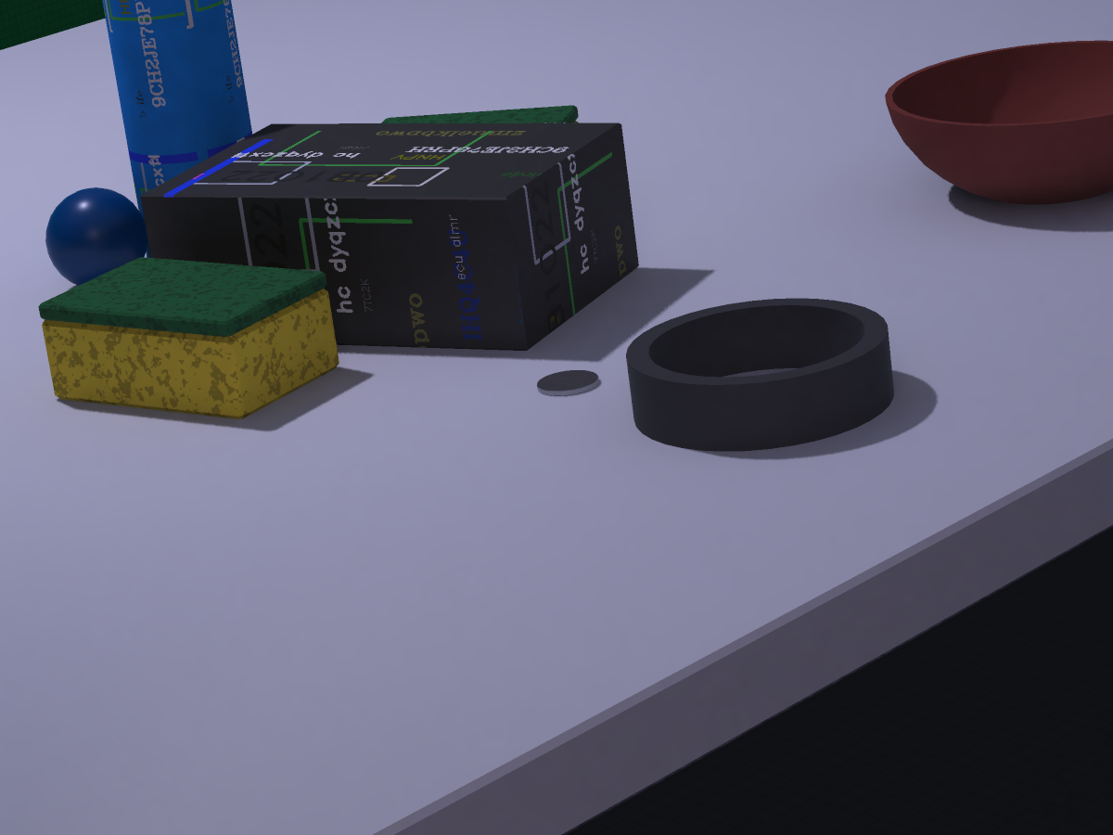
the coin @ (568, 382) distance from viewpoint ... 1.22 m
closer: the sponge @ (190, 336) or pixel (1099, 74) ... the sponge @ (190, 336)
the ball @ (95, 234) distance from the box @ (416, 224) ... 0.19 m
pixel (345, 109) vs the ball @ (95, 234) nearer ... the ball @ (95, 234)
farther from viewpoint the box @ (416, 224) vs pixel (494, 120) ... pixel (494, 120)
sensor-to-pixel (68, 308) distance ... 1.27 m
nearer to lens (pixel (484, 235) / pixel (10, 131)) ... pixel (484, 235)
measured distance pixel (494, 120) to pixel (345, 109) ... 0.22 m
